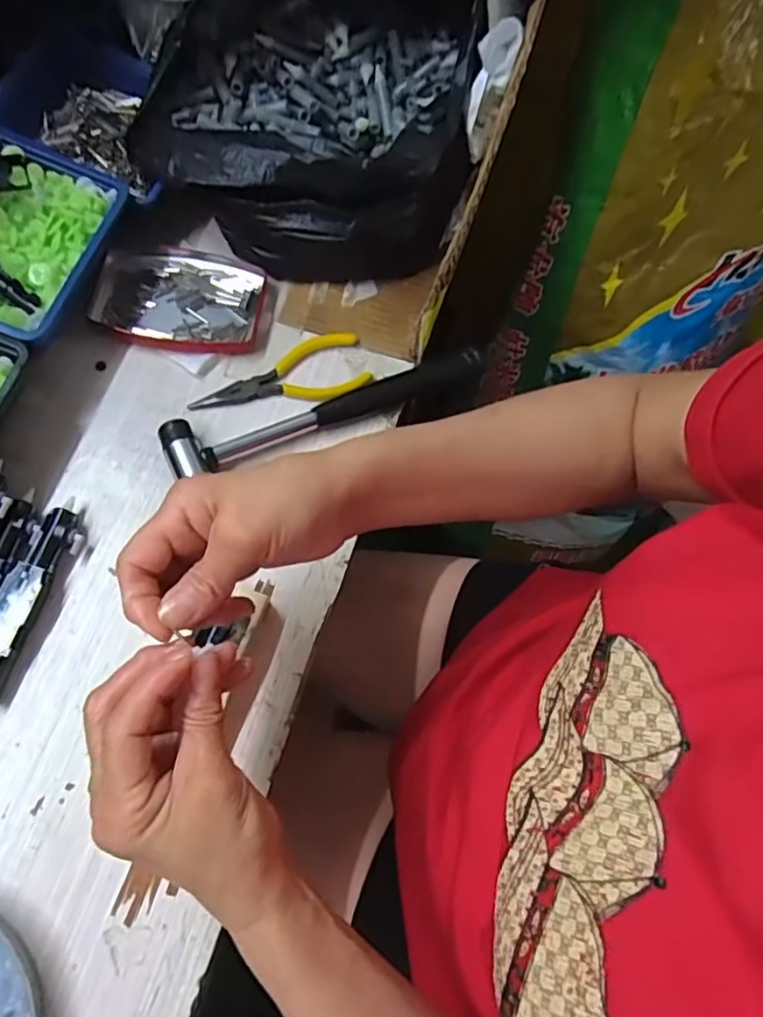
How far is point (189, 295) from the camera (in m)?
0.45
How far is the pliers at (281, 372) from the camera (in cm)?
44.1
